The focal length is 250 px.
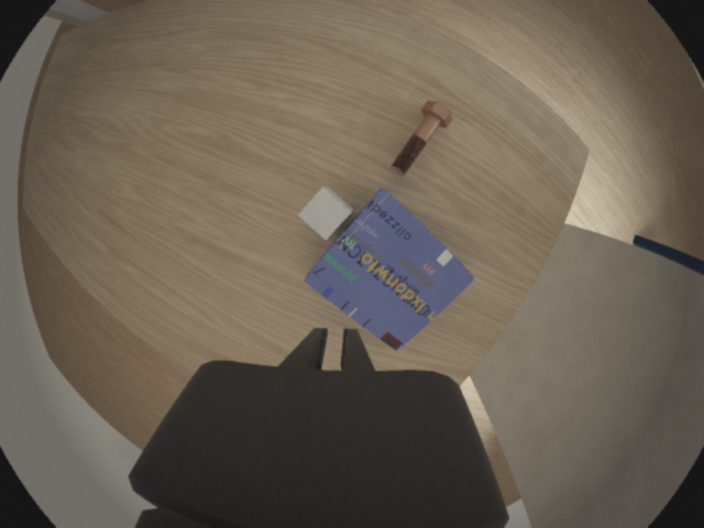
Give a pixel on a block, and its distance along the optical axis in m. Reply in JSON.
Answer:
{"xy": [326, 212], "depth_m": 0.198}

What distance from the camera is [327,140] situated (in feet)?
0.68

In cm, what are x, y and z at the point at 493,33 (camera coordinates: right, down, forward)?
(61.3, -100.0, 60.2)

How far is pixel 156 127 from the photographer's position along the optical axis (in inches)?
7.93

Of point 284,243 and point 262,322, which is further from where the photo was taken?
point 262,322

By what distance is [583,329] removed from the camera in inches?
14.45

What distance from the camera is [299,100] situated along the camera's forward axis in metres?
0.20

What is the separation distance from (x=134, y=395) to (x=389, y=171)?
9.110ft

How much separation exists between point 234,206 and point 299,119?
0.11m

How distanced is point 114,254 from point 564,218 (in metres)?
0.63

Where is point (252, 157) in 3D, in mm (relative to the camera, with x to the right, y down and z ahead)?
(-99, -105, 215)

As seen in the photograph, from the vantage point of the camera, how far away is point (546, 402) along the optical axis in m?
0.38

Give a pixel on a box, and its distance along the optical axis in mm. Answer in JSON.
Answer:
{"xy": [388, 272], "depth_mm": 212}

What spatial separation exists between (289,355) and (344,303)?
5.52 inches

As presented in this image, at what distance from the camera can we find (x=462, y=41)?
639mm

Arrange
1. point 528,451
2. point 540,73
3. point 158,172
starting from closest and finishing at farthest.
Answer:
point 158,172 → point 528,451 → point 540,73

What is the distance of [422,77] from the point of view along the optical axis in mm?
183

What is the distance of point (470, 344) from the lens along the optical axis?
0.27 meters

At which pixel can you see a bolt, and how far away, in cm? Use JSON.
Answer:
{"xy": [422, 134], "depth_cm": 18.4}

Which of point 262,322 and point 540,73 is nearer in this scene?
point 262,322
